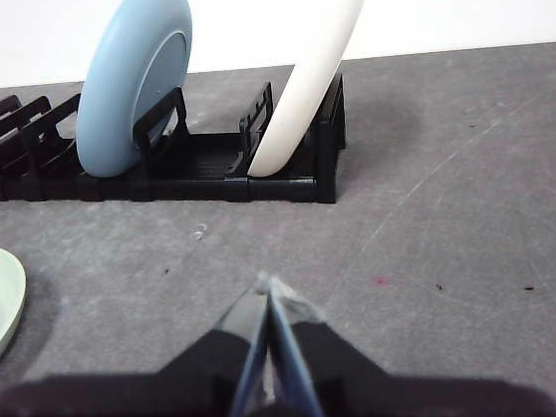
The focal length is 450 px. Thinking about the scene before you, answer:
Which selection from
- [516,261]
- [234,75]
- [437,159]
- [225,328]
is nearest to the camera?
[225,328]

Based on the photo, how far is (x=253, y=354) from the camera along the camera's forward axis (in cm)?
9.4

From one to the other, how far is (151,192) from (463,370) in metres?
0.307

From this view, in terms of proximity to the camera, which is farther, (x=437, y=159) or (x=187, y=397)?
(x=437, y=159)

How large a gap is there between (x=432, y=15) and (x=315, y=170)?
0.428 metres

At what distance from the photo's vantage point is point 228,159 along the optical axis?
48.2 cm

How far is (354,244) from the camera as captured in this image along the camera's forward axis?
13.33 inches

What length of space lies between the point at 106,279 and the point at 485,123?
1.307 feet

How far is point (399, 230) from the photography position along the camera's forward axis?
0.345m

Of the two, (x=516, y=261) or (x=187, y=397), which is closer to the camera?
(x=187, y=397)

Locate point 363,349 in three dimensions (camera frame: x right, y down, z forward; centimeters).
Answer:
(4.9, 8.1, 26.0)

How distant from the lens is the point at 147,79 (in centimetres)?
38.1

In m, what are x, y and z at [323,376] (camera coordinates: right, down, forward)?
(0.008, 0.029, 0.078)

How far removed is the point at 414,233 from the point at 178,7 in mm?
274

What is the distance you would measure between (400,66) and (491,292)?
461mm

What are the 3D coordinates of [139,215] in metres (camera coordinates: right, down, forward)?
(-0.127, 0.007, 0.413)

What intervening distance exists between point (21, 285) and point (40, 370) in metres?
0.066

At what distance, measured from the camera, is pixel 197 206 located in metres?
0.415

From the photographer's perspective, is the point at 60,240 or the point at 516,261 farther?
the point at 60,240

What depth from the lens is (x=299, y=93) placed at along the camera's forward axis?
312 millimetres

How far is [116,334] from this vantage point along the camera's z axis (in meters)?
0.293

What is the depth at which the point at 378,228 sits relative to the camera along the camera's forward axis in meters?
0.351

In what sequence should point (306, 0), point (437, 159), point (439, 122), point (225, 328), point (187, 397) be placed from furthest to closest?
point (306, 0)
point (439, 122)
point (437, 159)
point (225, 328)
point (187, 397)
